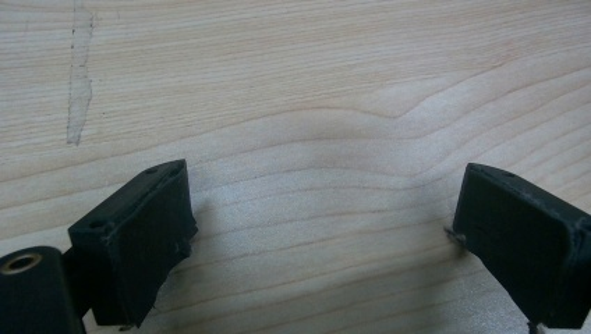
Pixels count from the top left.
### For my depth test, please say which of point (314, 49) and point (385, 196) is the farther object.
Point (314, 49)

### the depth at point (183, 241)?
84 mm

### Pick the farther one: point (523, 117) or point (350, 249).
Point (523, 117)

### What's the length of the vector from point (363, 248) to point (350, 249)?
4 mm

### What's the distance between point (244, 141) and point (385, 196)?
55 mm

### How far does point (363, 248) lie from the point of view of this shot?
97 mm

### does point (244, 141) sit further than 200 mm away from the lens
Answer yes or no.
No

